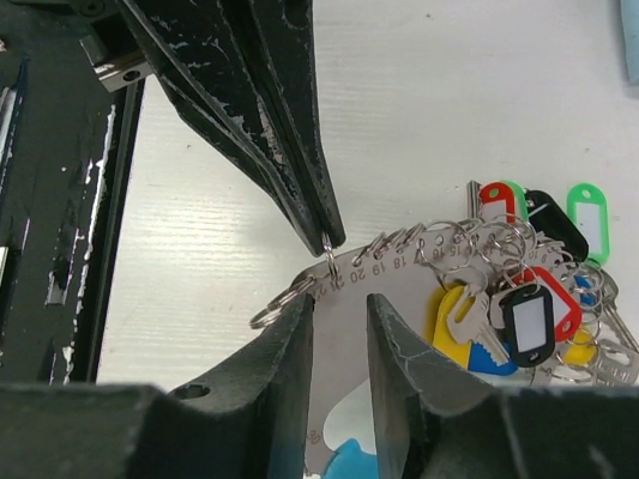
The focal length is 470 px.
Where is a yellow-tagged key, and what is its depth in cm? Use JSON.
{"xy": [579, 355], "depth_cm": 23.7}
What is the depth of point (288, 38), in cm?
11.9
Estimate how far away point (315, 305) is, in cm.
16.6
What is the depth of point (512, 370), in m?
0.214
